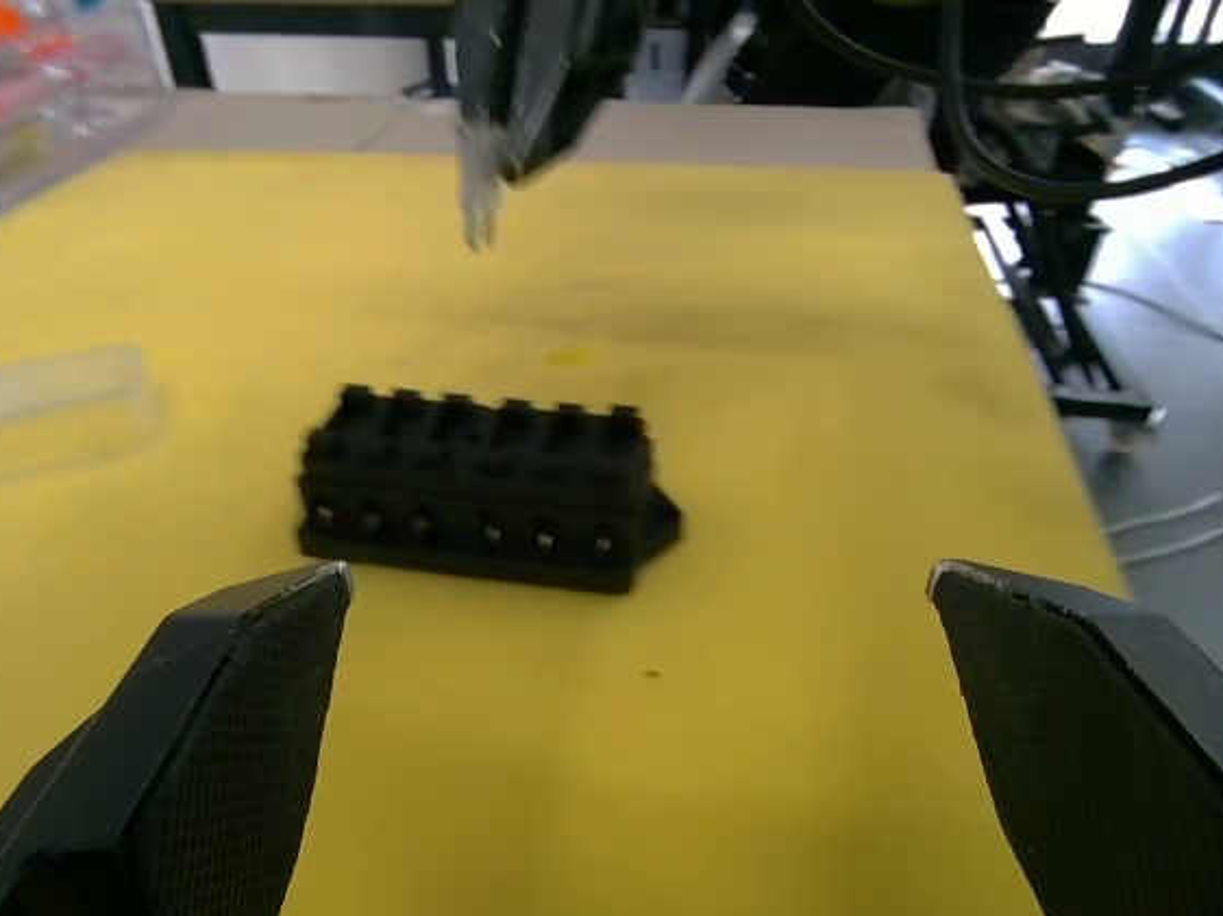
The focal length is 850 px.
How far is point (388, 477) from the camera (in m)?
0.214
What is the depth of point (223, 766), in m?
0.066
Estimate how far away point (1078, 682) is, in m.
0.073
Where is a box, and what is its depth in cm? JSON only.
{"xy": [488, 490], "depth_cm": 20.9}
